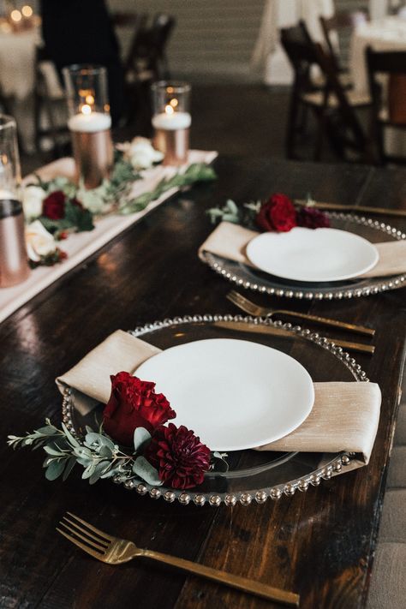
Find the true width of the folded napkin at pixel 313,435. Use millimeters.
87 millimeters
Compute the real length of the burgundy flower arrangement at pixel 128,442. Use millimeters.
204 millimeters
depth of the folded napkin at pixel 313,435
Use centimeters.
95.0 centimeters
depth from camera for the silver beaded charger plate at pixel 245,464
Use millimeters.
936 millimeters
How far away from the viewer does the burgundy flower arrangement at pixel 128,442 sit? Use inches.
37.1 inches
